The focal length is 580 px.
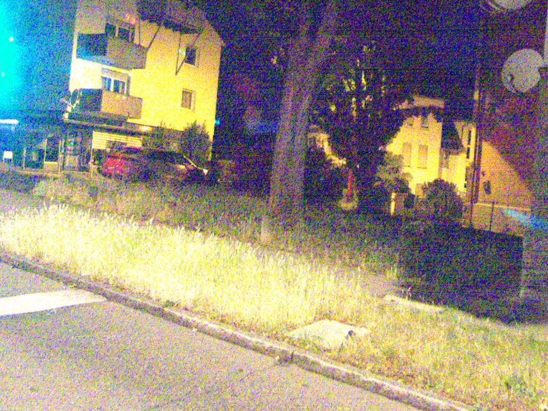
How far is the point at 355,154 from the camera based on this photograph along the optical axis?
25931 mm

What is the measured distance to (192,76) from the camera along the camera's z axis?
36.7 m

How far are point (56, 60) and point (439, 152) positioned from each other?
85.2 feet

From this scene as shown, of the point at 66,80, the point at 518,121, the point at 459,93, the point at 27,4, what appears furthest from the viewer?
the point at 459,93

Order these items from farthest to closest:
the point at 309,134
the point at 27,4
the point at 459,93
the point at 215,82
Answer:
the point at 459,93, the point at 215,82, the point at 27,4, the point at 309,134

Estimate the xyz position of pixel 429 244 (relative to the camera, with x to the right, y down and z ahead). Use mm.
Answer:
(3154, 753, 11493)

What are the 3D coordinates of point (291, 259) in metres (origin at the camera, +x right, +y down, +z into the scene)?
(0.28, 0.78, 8.88)

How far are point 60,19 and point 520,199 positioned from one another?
24.2 meters

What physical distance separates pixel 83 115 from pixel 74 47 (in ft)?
11.0

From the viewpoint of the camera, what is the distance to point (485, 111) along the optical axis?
21.6 m

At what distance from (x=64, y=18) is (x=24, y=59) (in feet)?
12.4

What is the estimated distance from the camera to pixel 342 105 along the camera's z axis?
21.0m

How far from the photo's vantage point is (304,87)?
1184cm

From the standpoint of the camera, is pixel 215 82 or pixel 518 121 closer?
pixel 518 121

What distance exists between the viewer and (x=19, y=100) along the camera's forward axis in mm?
32538

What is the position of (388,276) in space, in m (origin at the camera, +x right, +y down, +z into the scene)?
(1.62, 0.96, 8.12)

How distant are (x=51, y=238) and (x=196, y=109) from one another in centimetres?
3052

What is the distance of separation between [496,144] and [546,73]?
14.8 meters

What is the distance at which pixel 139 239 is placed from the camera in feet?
25.5

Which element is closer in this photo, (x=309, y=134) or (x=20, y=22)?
(x=309, y=134)

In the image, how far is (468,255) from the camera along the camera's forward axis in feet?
34.4

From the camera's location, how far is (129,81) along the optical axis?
33.0m

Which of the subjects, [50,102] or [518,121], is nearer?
[518,121]
